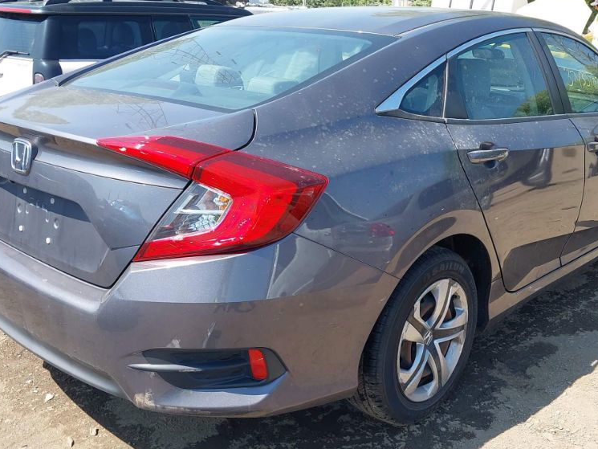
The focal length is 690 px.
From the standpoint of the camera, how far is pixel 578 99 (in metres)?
3.51

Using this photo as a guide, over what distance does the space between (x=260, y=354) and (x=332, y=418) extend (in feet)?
2.80

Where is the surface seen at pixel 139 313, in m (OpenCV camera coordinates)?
(-0.48, 0.27, 2.10)

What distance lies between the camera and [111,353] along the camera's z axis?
2178 millimetres

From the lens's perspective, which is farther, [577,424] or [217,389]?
[577,424]

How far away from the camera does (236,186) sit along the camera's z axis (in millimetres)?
2044

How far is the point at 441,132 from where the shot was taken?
8.66 ft

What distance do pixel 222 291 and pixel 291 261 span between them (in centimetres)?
23

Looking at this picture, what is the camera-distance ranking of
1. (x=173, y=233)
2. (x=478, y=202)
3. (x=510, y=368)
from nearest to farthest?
(x=173, y=233)
(x=478, y=202)
(x=510, y=368)

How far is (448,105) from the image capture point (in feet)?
9.00

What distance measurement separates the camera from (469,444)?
2.69 meters

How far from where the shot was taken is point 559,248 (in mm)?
3393

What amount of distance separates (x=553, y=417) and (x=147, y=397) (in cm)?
172

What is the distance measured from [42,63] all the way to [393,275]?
480cm

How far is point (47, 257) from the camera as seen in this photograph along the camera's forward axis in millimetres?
2389

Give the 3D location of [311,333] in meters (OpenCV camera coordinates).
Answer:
(0.04, 0.35, 2.20)

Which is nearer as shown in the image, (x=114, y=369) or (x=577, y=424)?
(x=114, y=369)

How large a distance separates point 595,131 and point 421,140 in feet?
4.70

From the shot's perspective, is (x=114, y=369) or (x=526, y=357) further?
(x=526, y=357)

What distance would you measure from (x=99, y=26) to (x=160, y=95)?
14.2ft

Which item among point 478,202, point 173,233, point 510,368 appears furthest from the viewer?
point 510,368

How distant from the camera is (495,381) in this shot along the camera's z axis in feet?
10.3

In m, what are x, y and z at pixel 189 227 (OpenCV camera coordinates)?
(-0.32, 0.01, 2.06)
